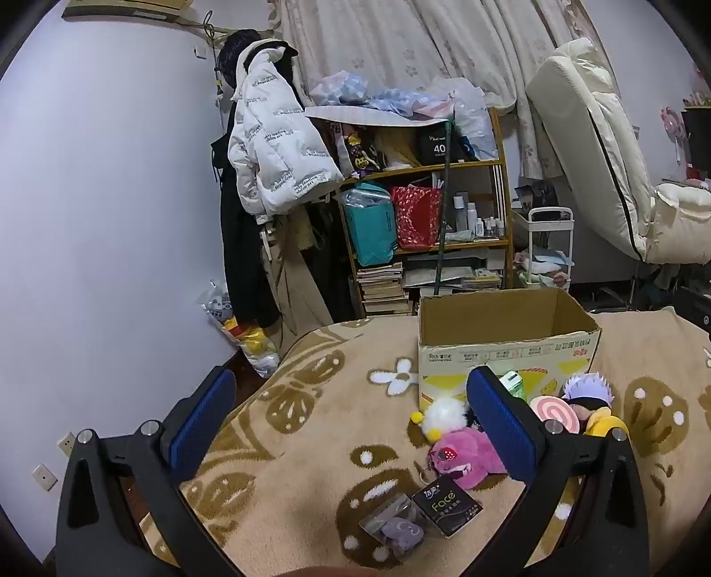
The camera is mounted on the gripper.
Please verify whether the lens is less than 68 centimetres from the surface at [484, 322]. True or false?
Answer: true
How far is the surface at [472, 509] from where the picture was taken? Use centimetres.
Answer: about 18.3 centimetres
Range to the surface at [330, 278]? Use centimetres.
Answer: about 128.8 centimetres
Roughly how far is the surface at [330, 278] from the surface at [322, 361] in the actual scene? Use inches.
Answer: about 32.0 inches
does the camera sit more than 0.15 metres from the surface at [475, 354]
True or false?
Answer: true
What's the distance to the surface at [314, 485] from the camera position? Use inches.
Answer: about 10.2 inches
